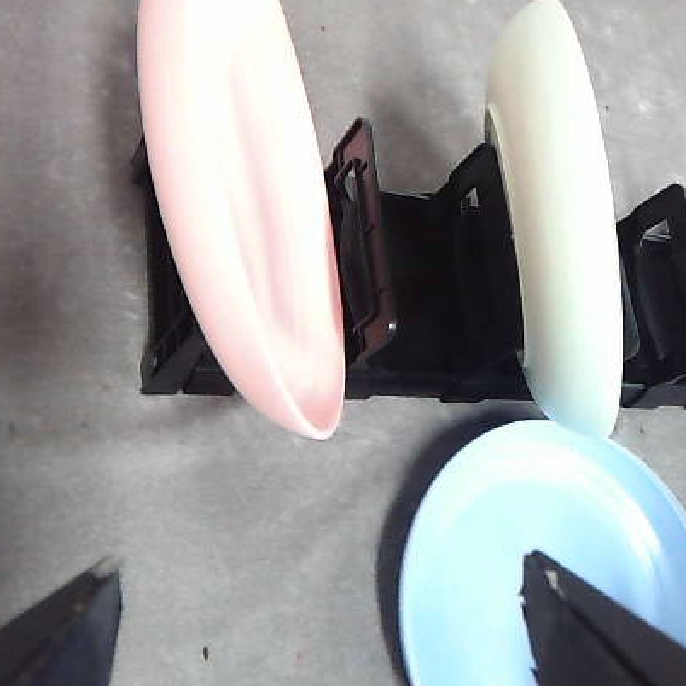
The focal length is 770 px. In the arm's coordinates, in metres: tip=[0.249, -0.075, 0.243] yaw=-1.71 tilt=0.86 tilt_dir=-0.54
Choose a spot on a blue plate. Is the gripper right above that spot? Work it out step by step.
Blue plate: pixel (543, 487)
Where the gripper would land: (97, 673)
Error right in the image ≈ 0.229 m
Error up in the image ≈ 0.101 m
Image right, in the arm's axes = (cos(yaw), sin(yaw)) = (cos(-1.71), sin(-1.71)) = (-0.139, -0.990)
Image up, in the arm's axes = (-sin(yaw), cos(yaw)) = (0.990, -0.139)
Move = error right · image right + error up · image up = 0.229 · (-0.139, -0.990) + 0.101 · (0.990, -0.139) = (0.068, -0.241) m
New position = tip + move = (0.249, -0.075) + (0.068, -0.241) = (0.317, -0.316) m
Length of the move = √(0.068² + (-0.241)²) = 0.250 m
Lined up (within 0.02 m)? 0.250 ≥ 0.02, so no
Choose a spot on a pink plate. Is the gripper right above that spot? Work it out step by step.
Pink plate: pixel (244, 277)
Where the gripper would land: (97, 673)
Error right in the image ≈ 0.006 m
Error up in the image ≈ 0.097 m
Image right, in the arm's axes = (cos(yaw), sin(yaw)) = (cos(-1.71), sin(-1.71)) = (-0.139, -0.990)
Image up, in the arm's axes = (-sin(yaw), cos(yaw)) = (0.990, -0.139)
Move = error right · image right + error up · image up = 0.006 · (-0.139, -0.990) + 0.097 · (0.990, -0.139) = (0.095, -0.019) m
New position = tip + move = (0.249, -0.075) + (0.095, -0.019) = (0.344, -0.094) m
Length of the move = √(0.095² + (-0.019)²) = 0.097 m
Lined up (within 0.02 m)? 0.097 ≥ 0.02, so no
